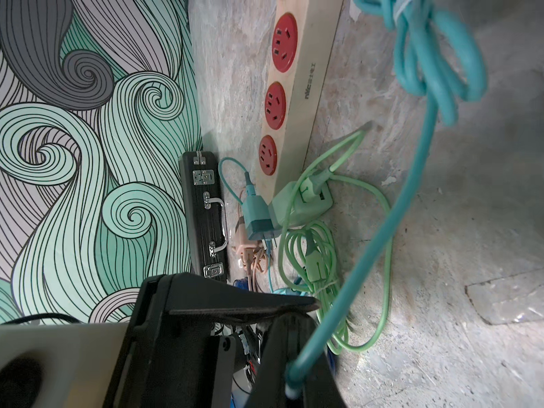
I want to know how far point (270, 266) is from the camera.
The estimated depth of point (270, 266) from the camera is 32.7 cm.
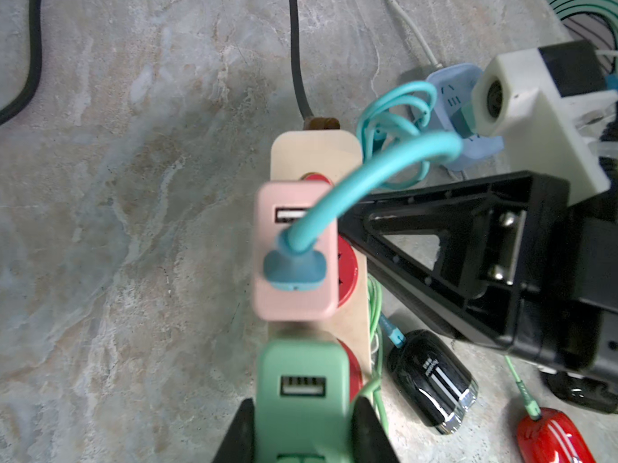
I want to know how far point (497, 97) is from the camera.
The estimated depth of point (497, 97) from the camera is 16.2 cm.
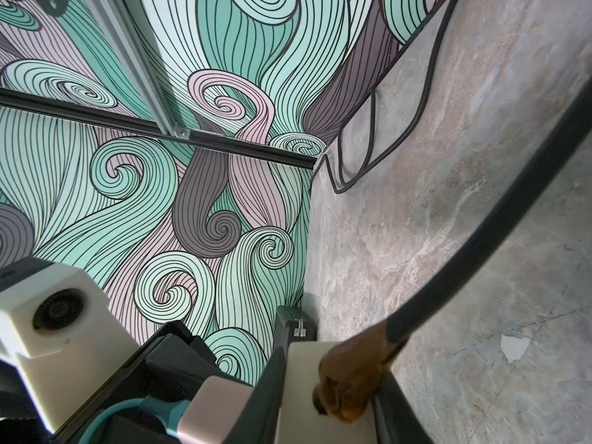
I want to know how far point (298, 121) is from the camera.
The estimated depth of point (298, 121) from the camera is 59.5 cm.
